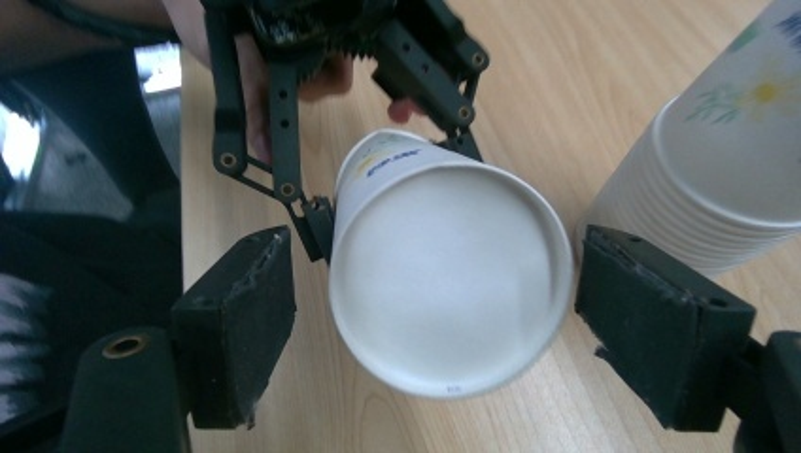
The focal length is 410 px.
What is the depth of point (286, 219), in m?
0.275
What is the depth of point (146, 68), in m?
1.249
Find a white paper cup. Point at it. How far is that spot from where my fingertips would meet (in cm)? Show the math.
Where the fingertips would meet: pixel (432, 250), depth ≈ 11.2 cm
White paper cup: pixel (452, 267), depth ≈ 11.0 cm
Forward = object depth - fingertip depth = 11.0 - 11.2 = -0.2 cm
Right of the fingertips ≈ 0.5 cm
Down from the fingertips ≈ 0.4 cm
Total distance = √(forward² + right² + down²) = √((-0.2)² + 0.5² + 0.4²) = 0.7 cm
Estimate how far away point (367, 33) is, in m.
0.155
